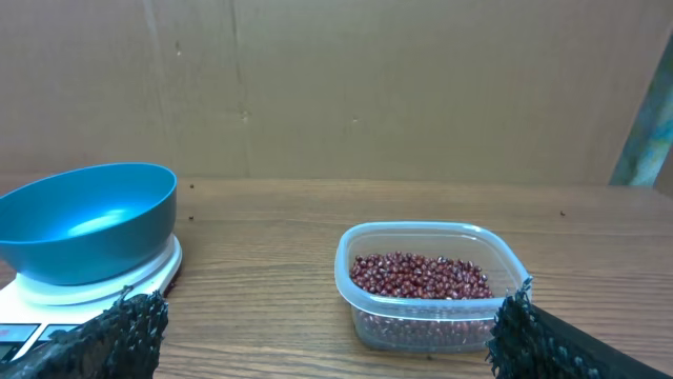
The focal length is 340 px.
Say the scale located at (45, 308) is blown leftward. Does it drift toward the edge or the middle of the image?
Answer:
The edge.
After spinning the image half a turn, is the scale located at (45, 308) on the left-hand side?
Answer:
No.
